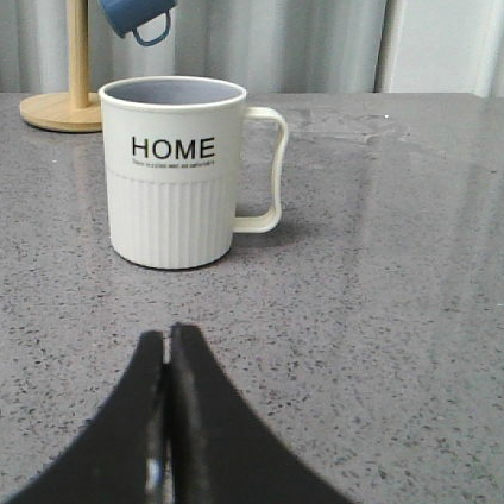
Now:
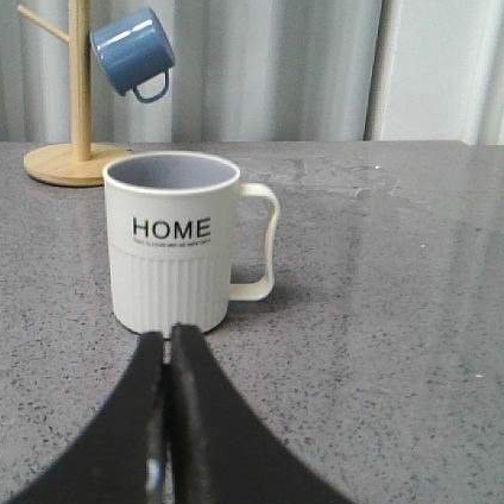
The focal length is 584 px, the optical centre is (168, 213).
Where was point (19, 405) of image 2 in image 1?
[10, 330]
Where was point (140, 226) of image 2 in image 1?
[140, 145]
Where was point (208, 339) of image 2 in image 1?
[211, 270]
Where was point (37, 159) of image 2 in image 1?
[33, 105]
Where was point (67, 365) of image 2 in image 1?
[61, 293]
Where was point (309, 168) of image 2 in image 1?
[316, 117]
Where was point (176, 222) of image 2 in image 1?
[178, 141]
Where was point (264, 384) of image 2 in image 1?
[271, 311]
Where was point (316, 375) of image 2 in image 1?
[327, 303]
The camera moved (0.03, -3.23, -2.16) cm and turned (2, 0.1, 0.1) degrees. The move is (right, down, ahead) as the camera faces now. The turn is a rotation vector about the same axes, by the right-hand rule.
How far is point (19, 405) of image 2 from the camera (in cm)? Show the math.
Match in image 1: (10, 330)
Lens distortion: small
With the camera's turn undone = (10, 330) rotated by (-2, -0.1, -0.1) degrees = (8, 352)
Shift in y = 352 - 405 = -53 px
Pixels from centre = 352 - 213 = 139 px
Depth = (focal length * move down - pixels from centre * move ahead) / shift = (584 * (-3.23) - 139 * (-2.16)) / (-53) = (-1886.32 - (-300.24)) / (-53) = -1586.08 / (-53) = 29.9 cm
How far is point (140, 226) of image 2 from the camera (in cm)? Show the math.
Match in image 1: (140, 145)
Lens distortion: small
With the camera's turn undone = (140, 145) rotated by (-2, -0.1, -0.1) degrees = (139, 166)
Shift in y = 166 - 226 = -60 px
Pixels from centre = 166 - 213 = -47 px
Depth = (focal length * move down - pixels from centre * move ahead) / shift = (584 * (-3.23) - (-47) * (-2.16)) / (-60) = (-1886.32 - 101.52) / (-60) = -1987.84 / (-60) = 33.1 cm
